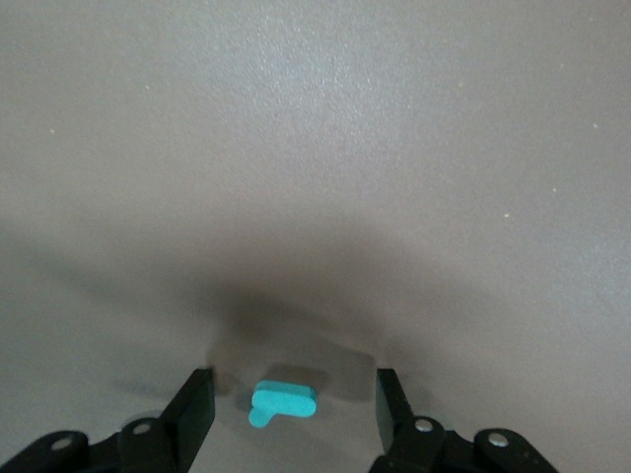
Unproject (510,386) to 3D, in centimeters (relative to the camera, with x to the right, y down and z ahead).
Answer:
(8.0, 6.1, 15.8)

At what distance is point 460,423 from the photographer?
161 millimetres

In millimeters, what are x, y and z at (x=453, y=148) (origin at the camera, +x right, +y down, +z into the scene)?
(50, -35, 142)

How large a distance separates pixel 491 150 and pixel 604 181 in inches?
1.82

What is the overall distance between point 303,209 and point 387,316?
2.14 inches

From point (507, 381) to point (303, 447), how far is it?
0.090m

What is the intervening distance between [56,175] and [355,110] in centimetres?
11.4

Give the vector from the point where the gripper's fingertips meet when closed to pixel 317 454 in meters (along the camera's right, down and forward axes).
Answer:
(0.010, 0.029, -0.002)

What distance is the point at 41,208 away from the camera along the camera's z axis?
143 millimetres

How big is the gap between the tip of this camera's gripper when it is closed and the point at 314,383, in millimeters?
12

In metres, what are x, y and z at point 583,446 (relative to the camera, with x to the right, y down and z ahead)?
(0.114, 0.089, 0.163)

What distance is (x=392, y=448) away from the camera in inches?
3.88

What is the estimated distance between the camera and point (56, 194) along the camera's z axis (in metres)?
0.142

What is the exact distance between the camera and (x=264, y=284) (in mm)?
149

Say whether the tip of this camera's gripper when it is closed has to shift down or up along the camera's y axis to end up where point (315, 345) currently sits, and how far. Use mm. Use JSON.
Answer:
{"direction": "up", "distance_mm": 20}

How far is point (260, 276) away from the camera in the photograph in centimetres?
14.9

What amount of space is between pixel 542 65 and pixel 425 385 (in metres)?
0.131

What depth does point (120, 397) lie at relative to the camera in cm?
15.6

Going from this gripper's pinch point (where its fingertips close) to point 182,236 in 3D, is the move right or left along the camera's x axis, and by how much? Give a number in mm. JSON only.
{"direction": "left", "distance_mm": 42}

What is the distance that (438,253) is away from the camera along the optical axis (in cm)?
14.8

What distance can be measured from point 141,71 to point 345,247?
0.322 feet

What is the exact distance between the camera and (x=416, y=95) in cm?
13.9
